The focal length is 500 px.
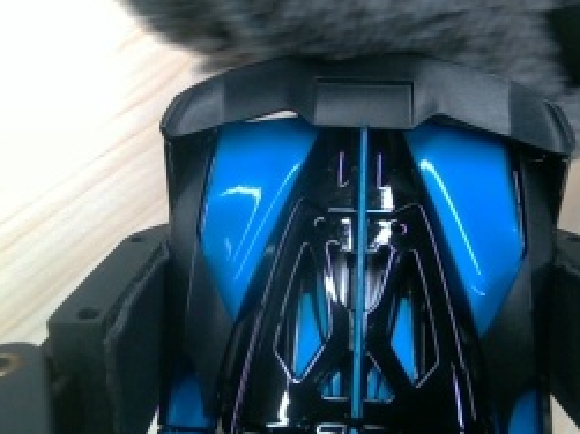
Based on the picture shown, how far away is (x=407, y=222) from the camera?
7.9cm

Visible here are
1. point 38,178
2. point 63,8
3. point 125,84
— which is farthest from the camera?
point 63,8

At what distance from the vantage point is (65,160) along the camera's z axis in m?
0.215

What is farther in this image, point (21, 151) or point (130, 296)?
point (21, 151)

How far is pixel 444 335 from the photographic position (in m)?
0.075

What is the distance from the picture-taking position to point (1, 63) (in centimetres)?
24.6

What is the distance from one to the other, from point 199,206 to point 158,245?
0.036 ft

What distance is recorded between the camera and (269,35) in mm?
80

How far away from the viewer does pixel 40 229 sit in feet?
0.642

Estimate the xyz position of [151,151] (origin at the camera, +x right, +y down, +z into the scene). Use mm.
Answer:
(-61, -29, 222)

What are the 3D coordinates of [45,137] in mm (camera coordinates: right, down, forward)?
(-107, -35, 222)

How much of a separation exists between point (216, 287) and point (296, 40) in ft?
0.136

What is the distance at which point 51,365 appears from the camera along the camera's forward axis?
6.5 cm

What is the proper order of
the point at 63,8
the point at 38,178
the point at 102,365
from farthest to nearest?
the point at 63,8 > the point at 38,178 > the point at 102,365

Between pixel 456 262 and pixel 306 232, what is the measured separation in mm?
24

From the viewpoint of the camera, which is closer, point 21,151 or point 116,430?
point 116,430

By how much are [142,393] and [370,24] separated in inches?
2.65

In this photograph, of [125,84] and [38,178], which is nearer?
[38,178]

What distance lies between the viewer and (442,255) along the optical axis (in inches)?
3.04

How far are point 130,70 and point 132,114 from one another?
1.22 inches

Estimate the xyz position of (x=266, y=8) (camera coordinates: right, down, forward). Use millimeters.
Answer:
(-4, -36, 86)

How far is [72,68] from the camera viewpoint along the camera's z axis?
0.248m

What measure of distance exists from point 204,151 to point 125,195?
13.6cm
